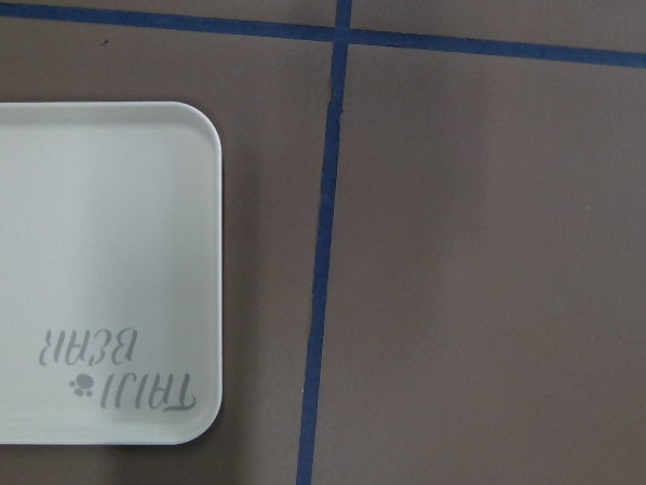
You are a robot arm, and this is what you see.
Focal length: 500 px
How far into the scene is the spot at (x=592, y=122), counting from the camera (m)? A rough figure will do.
about 0.35 metres
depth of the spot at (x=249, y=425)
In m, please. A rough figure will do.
about 0.34 metres
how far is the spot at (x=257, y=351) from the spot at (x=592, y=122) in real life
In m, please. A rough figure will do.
about 0.28 metres
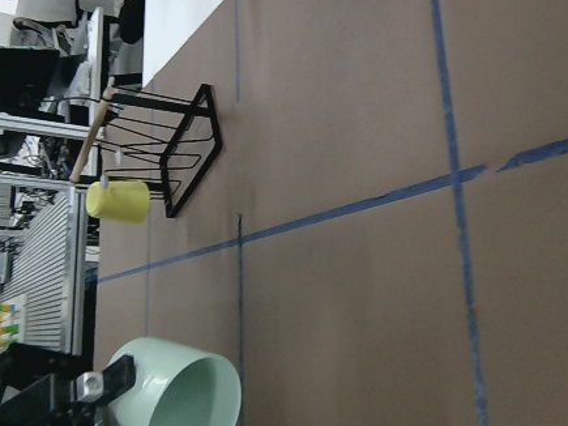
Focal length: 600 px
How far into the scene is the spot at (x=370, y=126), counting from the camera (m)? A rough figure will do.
about 0.61 metres
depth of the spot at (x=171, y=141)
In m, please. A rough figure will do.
about 1.07 metres
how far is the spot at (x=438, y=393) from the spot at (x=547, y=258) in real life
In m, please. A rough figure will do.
about 0.15 metres
